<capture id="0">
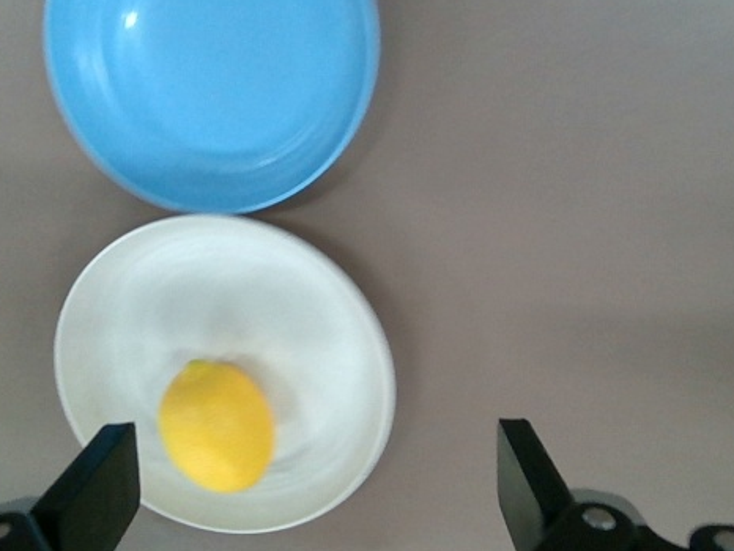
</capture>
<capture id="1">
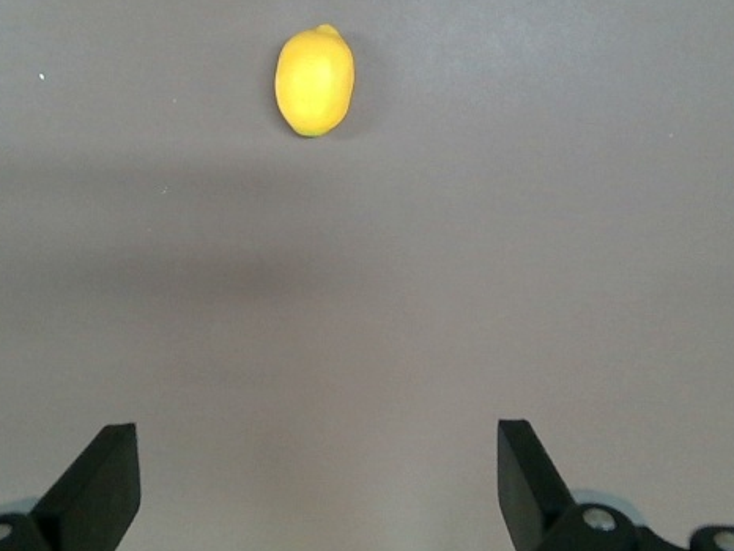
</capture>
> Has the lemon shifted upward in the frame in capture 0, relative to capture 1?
No.
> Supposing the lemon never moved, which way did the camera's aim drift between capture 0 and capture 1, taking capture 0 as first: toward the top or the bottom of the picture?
The bottom.
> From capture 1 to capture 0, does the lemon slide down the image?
Yes.
